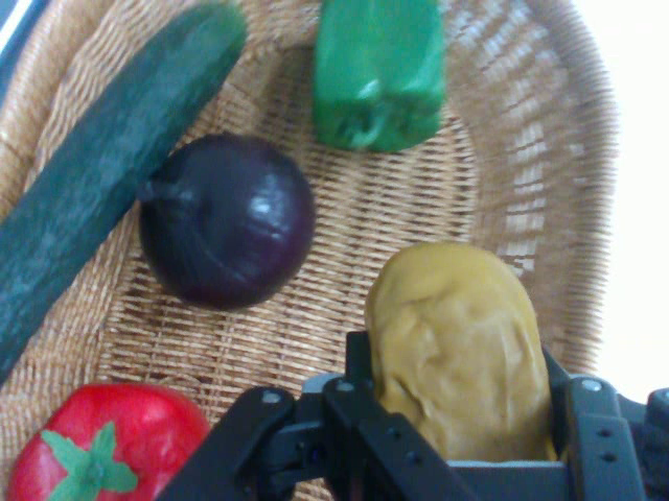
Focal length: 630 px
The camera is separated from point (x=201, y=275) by 0.262 m.
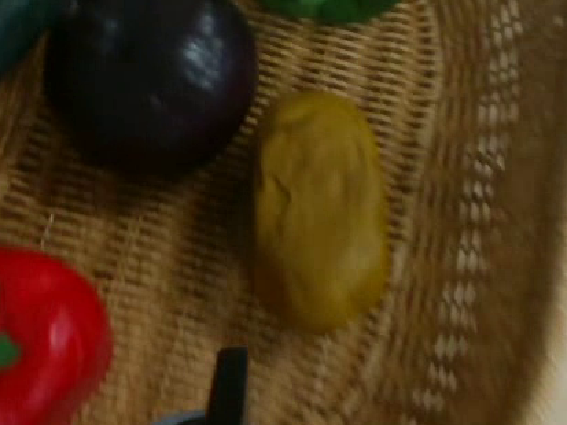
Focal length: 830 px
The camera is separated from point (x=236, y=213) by 0.351 m.
